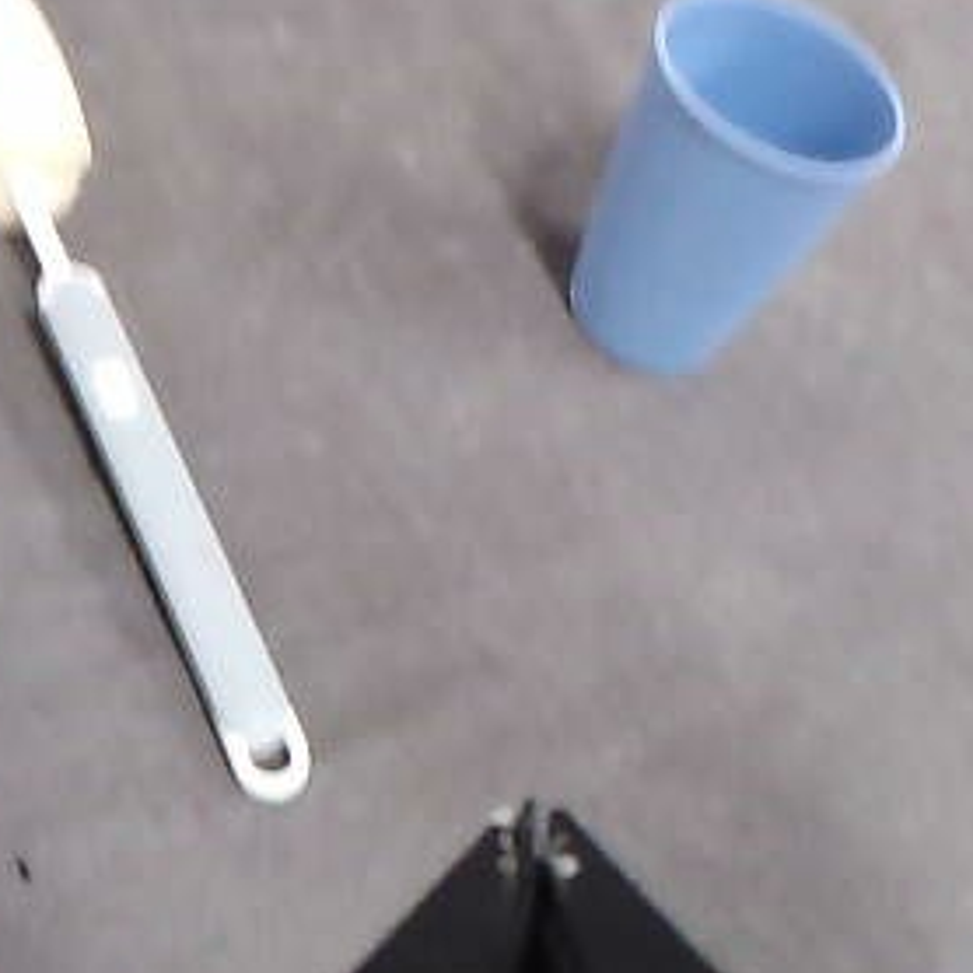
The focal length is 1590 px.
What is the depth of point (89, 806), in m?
0.375
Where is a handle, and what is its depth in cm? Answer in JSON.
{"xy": [152, 488], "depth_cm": 41.9}
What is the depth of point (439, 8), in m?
0.607
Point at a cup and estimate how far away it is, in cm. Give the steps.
Location: (673, 211)
Edges: (680, 372), (805, 4)
Size in the image = sqrt((805 - 680)^2 + (372 - 4)^2) = 389 px
Real size ≈ 12.1 cm
Depth = focal length * real size / size in the image = 1590 * 12.1 / 389 = 49.5 cm
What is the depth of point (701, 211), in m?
0.462
